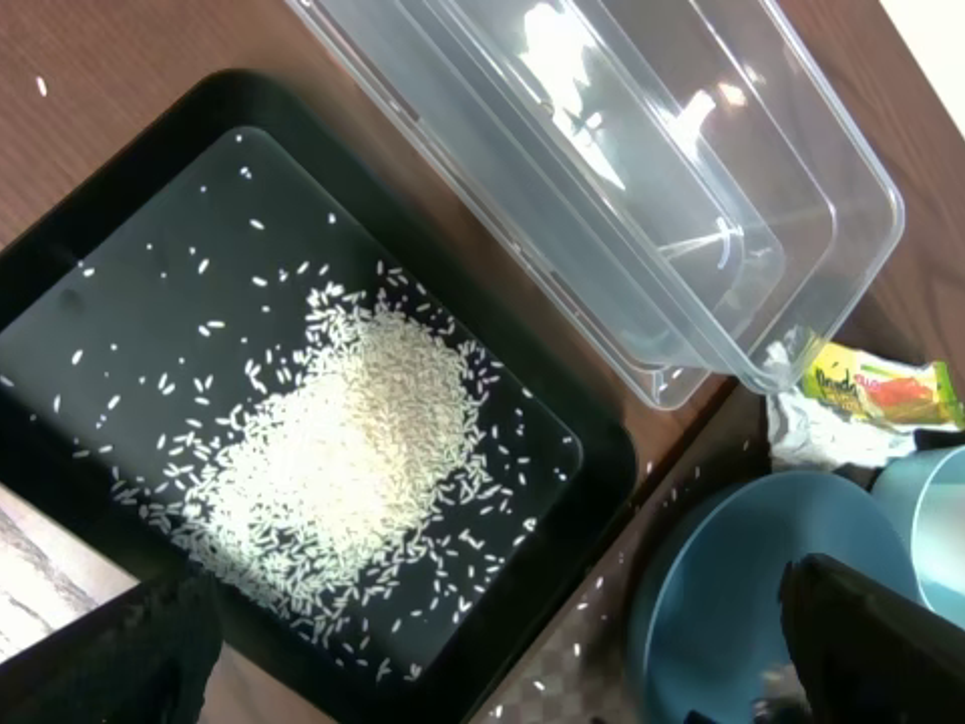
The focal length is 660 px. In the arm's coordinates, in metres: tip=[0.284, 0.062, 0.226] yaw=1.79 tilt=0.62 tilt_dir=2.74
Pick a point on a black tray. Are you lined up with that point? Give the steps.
Black tray: at (11, 318)
Spot straight below the gripper: (304, 447)
Error right in the picture ~ -0.120 m
Error up in the picture ~ 0.055 m
Picture right, in the arm's axes = (cos(yaw), sin(yaw)) = (cos(1.79), sin(1.79)) = (-0.217, 0.976)
Picture up, in the arm's axes = (-sin(yaw), cos(yaw)) = (-0.976, -0.217)
Move = error right * picture right + error up * picture up = -0.120 * (-0.217, 0.976) + 0.055 * (-0.976, -0.217) = (-0.028, -0.129) m
Target = tip + move = (0.284, 0.062) + (-0.028, -0.129) = (0.256, -0.067) m
Length of the move = sqrt((-0.028)**2 + (-0.129)**2) = 0.132 m
Lined up (within 0.02 m)? 0.132 >= 0.02, so no
